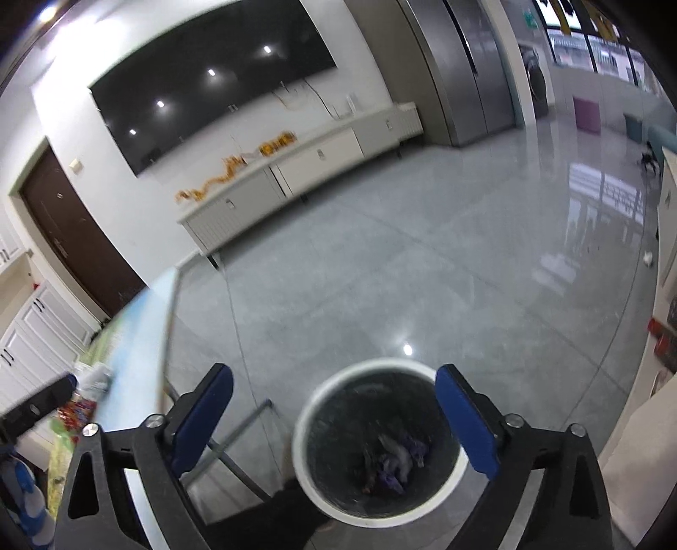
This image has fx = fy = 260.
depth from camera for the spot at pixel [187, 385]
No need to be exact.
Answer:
37 inches, roughly.
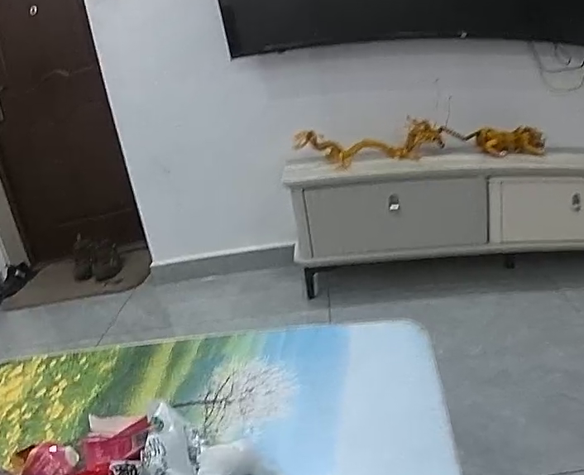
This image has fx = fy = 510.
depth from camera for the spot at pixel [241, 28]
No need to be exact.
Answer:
64 inches, roughly.
